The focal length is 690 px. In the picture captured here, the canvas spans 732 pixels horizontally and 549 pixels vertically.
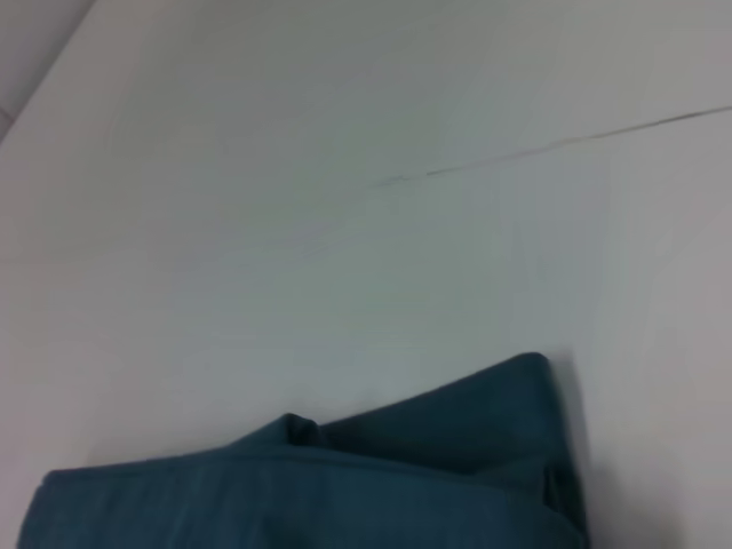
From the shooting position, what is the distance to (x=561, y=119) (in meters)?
0.333

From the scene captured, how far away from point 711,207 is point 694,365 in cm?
6.7

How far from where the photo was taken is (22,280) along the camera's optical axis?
0.547 metres

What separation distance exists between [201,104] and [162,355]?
251mm

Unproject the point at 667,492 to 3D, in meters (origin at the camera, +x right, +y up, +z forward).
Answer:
(0.090, -0.065, 0.213)

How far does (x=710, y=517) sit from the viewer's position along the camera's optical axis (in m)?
0.203

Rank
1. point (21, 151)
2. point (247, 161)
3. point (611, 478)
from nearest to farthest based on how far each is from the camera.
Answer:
point (611, 478) < point (247, 161) < point (21, 151)

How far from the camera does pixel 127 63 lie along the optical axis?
2.346 ft

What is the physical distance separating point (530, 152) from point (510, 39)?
9.6 cm

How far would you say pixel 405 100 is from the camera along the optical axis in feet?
1.352

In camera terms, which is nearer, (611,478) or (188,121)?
(611,478)

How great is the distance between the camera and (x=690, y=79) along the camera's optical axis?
0.305 metres

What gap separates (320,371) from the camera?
0.319 m

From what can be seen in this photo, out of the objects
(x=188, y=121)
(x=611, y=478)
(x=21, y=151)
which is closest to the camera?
(x=611, y=478)

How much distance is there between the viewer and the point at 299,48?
20.80 inches

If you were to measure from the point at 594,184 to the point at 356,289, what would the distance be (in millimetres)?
120

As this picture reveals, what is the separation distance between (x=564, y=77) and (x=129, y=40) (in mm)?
561

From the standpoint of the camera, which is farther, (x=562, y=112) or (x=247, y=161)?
(x=247, y=161)

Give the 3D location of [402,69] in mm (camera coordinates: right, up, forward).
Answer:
(19, 131, 435)

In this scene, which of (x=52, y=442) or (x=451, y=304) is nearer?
(x=451, y=304)

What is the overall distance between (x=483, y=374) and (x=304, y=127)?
0.251 m

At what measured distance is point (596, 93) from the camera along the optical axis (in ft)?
1.086

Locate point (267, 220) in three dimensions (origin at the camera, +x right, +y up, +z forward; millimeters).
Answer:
(-63, 35, 416)
